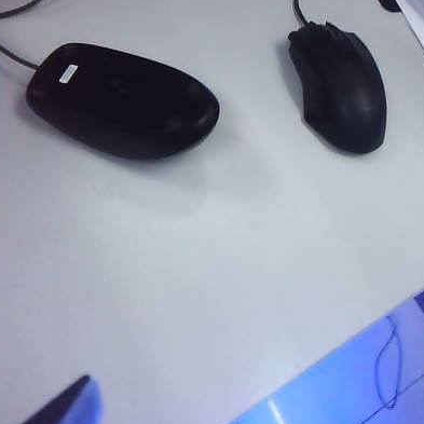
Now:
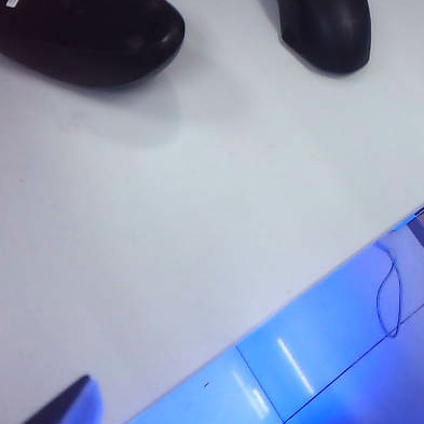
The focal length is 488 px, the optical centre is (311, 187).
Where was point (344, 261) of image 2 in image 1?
[354, 337]
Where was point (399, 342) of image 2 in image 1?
[397, 414]
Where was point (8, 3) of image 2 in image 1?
[60, 79]
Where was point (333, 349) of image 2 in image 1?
[329, 417]
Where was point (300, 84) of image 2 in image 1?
[319, 162]
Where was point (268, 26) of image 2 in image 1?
[292, 107]
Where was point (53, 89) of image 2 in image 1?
[92, 157]
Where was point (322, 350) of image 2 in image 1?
[317, 417]
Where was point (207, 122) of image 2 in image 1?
[231, 194]
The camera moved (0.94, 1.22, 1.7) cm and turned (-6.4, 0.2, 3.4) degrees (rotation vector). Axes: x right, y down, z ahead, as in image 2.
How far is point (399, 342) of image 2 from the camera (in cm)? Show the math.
Same point in image 1: (397, 414)
Lens distortion: small
Corrected for the turn = (397, 414) rotated by (6.4, -0.2, -3.4) degrees = (403, 346)
Parallax in x = 403 - 399 = 4 px, too small to triangulate
Depth ≈ 107.4 cm
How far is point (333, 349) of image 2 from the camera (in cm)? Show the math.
Same point in image 1: (329, 417)
Lens distortion: small
Corrected for the turn = (329, 417) rotated by (6.4, -0.2, -3.4) degrees = (338, 352)
Parallax in x = 338 - 333 = 5 px, too small to triangulate
Depth ≈ 101.8 cm
